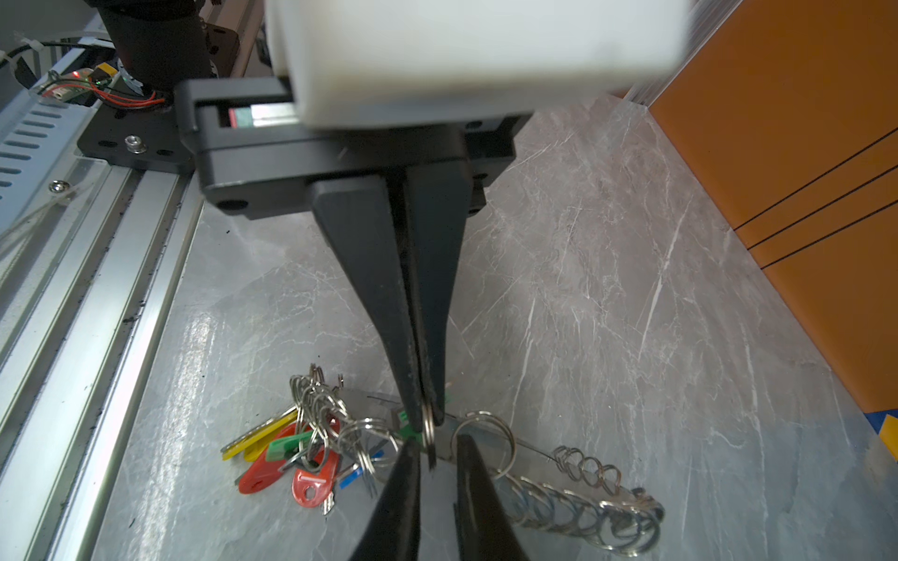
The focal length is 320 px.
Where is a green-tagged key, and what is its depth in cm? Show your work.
Pixel: (285, 447)
Edge pixels: (266, 453), (308, 442)
Apparent size = √((308 − 266)² + (453 − 442)²) = 43 px
Actual size ≈ 2.1 cm
Distance = focal length × actual size / apparent size = 320 × 2.1 / 43 = 15.6 cm
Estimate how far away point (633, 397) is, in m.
0.278
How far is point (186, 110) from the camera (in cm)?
7.9
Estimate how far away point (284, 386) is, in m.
0.198
